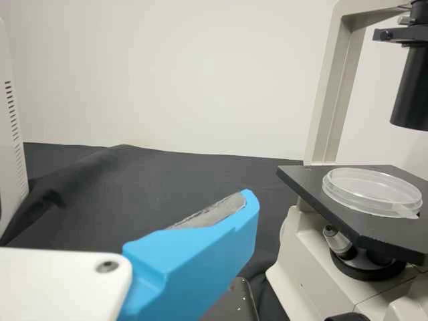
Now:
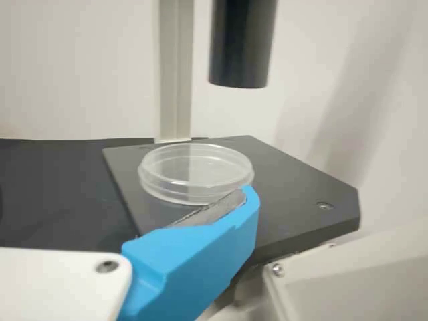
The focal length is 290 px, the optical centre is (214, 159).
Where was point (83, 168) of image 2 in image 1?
[211, 178]
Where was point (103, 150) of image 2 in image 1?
[281, 167]
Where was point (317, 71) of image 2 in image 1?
out of view
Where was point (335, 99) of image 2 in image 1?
out of view
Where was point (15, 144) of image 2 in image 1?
[154, 153]
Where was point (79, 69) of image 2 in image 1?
[211, 96]
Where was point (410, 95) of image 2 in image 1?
out of view
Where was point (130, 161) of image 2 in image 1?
[307, 177]
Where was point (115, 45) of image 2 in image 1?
[242, 77]
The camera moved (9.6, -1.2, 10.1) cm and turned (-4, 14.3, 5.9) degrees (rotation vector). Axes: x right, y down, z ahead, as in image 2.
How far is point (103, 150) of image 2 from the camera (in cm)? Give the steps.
In image 1: (281, 167)
Lens distortion: small
Without the rotation = (281, 167) rotated by (4, -14.3, -5.9) degrees = (207, 144)
Shift in x = 207 - 103 = 104 px
Pixels from centre = 207 - 214 = -7 px
Depth = (focal length · move right - pixels from centre · move ahead) / shift = (290 · 9.6 - (-7) · 10.1) / 104 = (2784 - (-70.7)) / 104 = 2854.7 / 104 = 27.4 cm
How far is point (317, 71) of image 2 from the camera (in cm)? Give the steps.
In image 1: out of view, so can't triangulate
Depth by eye ≈ 49.8 cm
